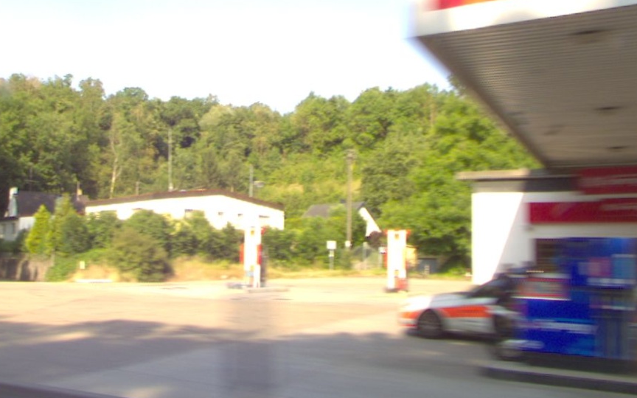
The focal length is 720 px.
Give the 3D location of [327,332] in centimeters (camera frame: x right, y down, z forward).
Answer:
(14, 301, 1734)

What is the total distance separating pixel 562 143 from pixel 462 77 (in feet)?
27.1

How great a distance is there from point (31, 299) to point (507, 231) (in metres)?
15.6

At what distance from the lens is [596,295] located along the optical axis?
11884mm

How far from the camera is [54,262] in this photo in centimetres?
5431

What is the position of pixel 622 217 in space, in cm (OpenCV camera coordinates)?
(691, 41, 1878)

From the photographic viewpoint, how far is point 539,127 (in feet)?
58.7

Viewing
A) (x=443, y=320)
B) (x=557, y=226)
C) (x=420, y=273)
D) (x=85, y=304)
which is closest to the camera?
(x=443, y=320)

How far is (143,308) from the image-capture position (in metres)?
21.7

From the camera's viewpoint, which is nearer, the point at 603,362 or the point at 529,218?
the point at 603,362

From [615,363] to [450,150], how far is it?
5406cm

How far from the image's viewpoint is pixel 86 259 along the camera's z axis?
51115 mm

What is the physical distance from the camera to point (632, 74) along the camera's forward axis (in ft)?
42.5

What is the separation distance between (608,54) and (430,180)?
53214mm

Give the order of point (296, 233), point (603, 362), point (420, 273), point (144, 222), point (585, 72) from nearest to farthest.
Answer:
point (603, 362)
point (585, 72)
point (144, 222)
point (420, 273)
point (296, 233)

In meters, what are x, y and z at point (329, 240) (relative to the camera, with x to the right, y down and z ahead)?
(0.79, 3.94, 72.20)

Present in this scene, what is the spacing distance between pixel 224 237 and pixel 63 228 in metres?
13.9

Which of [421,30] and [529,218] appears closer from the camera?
[421,30]

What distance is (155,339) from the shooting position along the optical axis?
14.5 m

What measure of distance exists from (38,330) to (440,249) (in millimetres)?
52419

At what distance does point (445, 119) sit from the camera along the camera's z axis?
64.4m

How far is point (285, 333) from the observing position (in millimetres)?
16655
